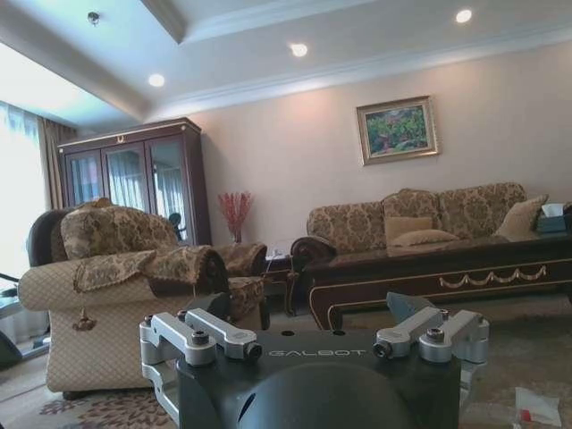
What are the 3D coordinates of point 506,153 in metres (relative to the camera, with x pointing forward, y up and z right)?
(3.573, 0.673, 2.228)

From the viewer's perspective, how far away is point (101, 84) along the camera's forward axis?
11.504 ft

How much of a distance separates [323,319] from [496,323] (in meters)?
1.175

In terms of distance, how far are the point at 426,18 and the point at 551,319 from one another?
8.904ft

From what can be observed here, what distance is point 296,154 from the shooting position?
390.9 centimetres

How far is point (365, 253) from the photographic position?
7.061ft

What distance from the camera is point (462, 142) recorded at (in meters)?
3.648

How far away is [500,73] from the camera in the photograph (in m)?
3.629

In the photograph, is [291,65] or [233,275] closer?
[233,275]

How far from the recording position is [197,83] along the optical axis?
152.80 inches

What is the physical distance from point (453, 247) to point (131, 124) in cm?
393.3

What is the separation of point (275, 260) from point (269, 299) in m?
0.884

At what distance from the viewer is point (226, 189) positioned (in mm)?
4001

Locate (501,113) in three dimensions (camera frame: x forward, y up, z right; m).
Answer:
(3.602, 1.083, 2.201)

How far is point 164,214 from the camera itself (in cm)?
366.5

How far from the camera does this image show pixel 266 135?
3970mm

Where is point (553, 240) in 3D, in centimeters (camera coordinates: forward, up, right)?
(152.2, -9.4, 115.6)

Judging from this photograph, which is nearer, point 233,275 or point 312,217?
point 233,275

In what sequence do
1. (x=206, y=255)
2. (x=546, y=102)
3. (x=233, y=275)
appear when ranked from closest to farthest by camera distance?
(x=206, y=255), (x=233, y=275), (x=546, y=102)

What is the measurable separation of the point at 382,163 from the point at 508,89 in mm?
1469

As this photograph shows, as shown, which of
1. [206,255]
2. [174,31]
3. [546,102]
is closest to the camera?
[206,255]

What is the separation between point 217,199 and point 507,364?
10.371ft
